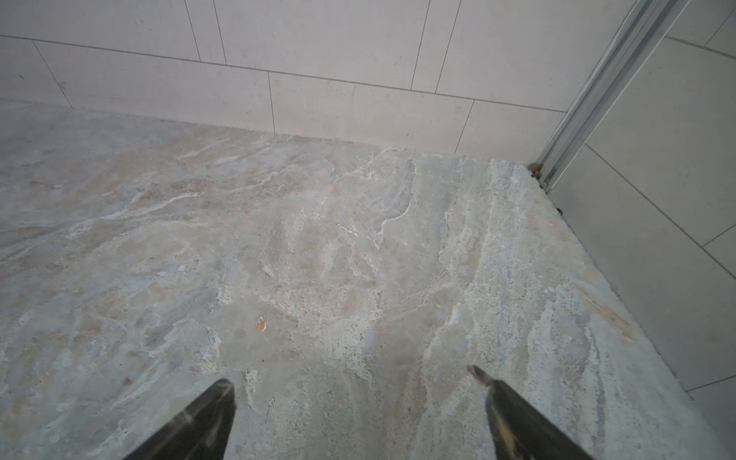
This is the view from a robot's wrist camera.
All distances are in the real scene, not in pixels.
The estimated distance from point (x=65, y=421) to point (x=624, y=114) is 24 in.
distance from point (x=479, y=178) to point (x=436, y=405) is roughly 12 in
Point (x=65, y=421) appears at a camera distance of 6 in.
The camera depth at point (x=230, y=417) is 4 in.
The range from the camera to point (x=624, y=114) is 13 in.
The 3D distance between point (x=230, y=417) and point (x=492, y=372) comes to 7 in.
